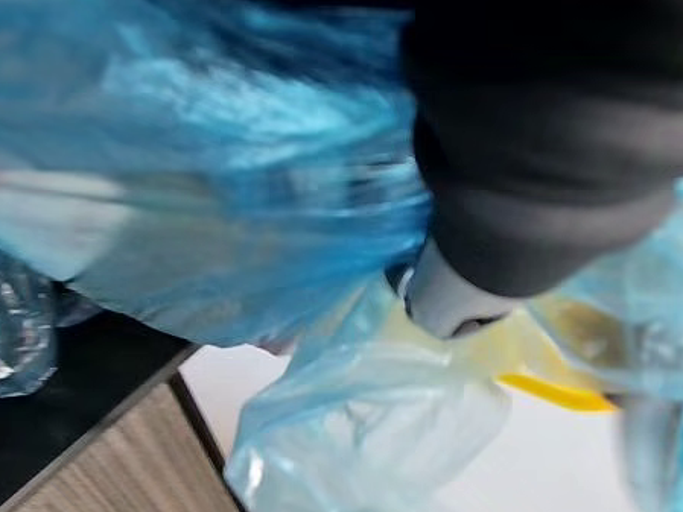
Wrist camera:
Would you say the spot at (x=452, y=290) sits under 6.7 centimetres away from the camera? No
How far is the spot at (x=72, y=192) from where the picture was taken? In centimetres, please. 11.5 centimetres
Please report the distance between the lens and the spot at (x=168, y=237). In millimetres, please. 117 millimetres
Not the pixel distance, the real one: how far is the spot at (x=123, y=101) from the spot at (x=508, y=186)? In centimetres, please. 8.2 centimetres
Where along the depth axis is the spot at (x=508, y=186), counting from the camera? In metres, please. 0.065 metres
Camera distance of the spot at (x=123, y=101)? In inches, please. 4.0 inches
